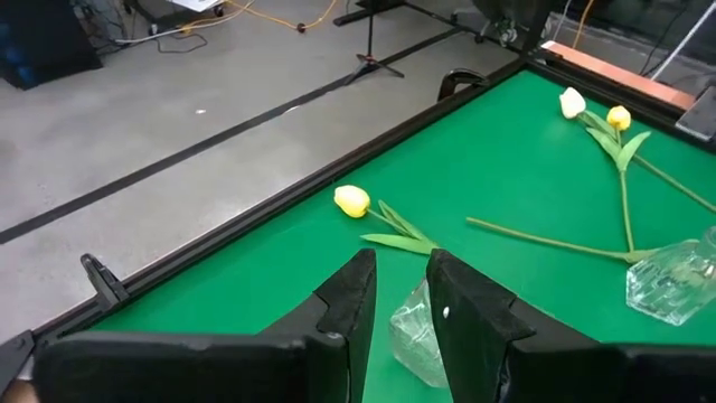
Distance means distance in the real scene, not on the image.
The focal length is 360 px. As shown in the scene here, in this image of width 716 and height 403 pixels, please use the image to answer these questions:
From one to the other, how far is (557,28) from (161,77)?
274.3cm

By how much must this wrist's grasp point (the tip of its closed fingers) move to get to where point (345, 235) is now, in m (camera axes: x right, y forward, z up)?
(-0.030, 0.333, -0.018)

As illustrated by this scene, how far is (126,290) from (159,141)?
1.69m

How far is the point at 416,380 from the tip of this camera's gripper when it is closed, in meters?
0.27

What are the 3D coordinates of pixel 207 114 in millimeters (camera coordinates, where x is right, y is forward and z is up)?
(-840, 1972, 493)

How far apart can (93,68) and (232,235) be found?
2.53m

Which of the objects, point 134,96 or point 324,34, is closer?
point 134,96

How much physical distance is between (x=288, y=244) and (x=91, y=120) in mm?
2050

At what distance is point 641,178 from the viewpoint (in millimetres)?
535

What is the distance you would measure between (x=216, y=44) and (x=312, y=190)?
2.49 m

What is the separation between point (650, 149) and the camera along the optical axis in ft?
1.91

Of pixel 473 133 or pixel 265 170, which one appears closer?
pixel 473 133

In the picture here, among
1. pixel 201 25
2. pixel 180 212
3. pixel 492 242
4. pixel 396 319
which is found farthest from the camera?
pixel 201 25

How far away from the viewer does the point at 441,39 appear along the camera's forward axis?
2.69 meters

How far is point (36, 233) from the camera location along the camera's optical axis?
1419 mm

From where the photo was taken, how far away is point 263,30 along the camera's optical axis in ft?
8.75

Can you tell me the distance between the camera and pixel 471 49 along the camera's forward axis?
2.60 metres

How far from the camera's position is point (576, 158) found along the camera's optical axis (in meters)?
0.56

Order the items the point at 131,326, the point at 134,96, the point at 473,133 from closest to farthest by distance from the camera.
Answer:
the point at 131,326 < the point at 473,133 < the point at 134,96

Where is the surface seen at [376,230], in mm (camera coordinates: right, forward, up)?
(19, 450, -31)

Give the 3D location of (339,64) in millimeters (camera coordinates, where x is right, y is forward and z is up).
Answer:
(-145, 2393, 930)

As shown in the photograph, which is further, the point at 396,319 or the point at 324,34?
the point at 324,34

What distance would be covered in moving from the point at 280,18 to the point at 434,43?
121.5 centimetres

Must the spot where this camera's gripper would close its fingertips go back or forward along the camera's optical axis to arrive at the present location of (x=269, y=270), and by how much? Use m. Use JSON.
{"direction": "forward", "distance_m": 0.298}

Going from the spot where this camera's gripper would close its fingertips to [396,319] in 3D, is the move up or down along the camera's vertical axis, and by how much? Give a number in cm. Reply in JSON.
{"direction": "down", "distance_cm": 7.1}

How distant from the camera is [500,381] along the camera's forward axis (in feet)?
0.19

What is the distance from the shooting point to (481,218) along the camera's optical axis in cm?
47.0
